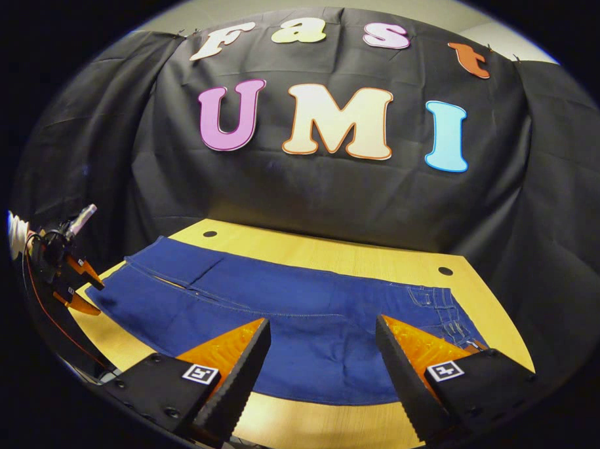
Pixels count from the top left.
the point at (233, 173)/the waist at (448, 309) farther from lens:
point at (233, 173)
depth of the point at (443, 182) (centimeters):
58.0
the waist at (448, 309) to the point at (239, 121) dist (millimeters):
898
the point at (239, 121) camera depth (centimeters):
64.3
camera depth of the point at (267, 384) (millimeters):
213
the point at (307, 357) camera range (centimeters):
26.8
